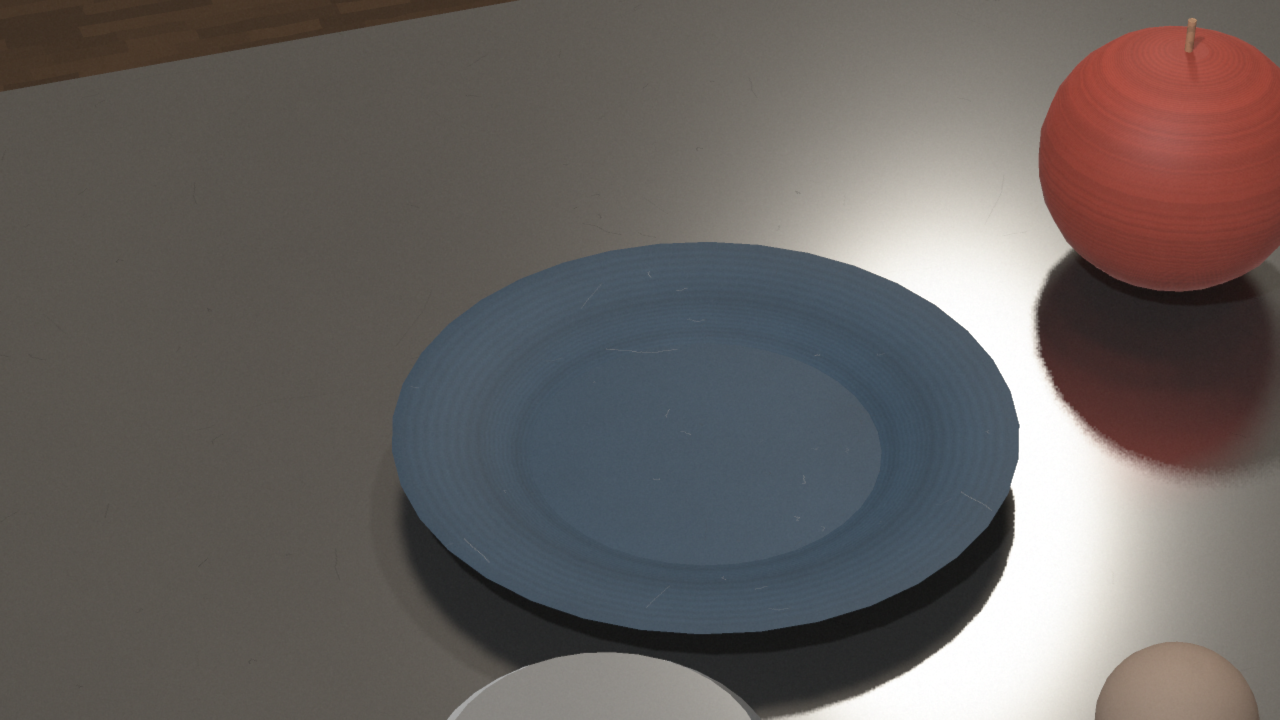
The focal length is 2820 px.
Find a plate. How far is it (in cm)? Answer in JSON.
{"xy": [705, 437], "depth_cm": 80.7}
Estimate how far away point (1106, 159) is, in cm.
82.6
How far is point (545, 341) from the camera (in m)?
0.834
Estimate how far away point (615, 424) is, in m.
0.812
